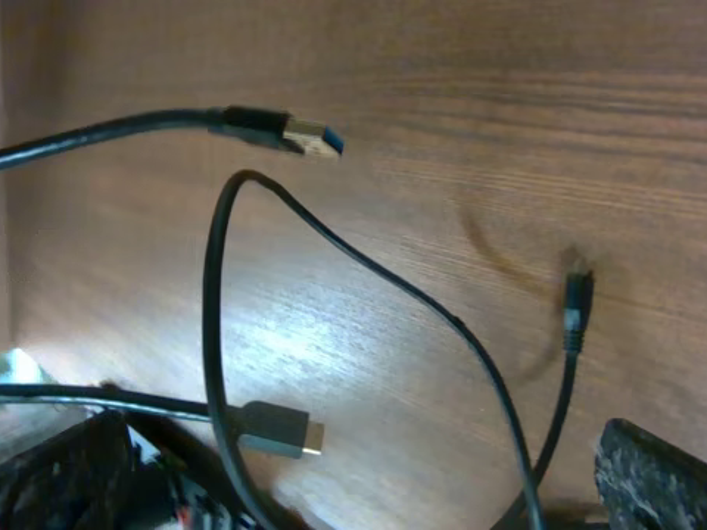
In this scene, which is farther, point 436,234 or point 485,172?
point 436,234

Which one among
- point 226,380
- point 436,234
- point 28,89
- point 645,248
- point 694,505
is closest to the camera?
point 694,505

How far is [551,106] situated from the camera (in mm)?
242

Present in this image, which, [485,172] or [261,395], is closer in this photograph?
[485,172]

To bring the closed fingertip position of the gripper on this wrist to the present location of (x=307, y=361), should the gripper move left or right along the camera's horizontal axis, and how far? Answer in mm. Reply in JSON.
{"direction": "left", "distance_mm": 39}

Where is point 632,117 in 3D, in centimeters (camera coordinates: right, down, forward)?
(13.1, -7.0, 21.9)

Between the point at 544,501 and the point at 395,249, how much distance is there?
0.559ft

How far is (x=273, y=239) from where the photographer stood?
388mm

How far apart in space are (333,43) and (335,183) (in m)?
0.097

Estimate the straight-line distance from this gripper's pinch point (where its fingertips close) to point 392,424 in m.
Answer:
0.245

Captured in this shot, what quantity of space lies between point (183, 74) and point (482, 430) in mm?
401

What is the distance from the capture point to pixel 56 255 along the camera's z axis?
0.684 metres

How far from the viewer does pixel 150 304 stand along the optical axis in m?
0.524

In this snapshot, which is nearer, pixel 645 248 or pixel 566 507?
pixel 645 248

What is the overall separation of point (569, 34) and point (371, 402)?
10.01 inches

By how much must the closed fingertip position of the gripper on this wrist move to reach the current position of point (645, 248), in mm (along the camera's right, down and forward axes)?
(135, -43, 126)

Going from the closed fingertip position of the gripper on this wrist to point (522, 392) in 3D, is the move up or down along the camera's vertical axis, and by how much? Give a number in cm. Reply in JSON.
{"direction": "down", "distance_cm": 3.7}

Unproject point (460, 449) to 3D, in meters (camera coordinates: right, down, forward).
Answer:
(0.066, 0.115, 0.294)

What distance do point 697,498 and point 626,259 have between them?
183mm

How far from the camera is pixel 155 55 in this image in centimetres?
47.9

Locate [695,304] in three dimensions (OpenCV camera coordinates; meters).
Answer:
(0.155, 0.018, 0.210)

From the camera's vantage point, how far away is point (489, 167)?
267 mm

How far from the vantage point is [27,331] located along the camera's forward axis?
2.610 feet

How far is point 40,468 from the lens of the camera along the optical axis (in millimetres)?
70

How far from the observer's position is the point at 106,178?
566mm

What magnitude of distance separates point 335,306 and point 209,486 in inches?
9.10

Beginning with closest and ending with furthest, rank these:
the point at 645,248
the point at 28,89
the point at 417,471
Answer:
1. the point at 645,248
2. the point at 417,471
3. the point at 28,89
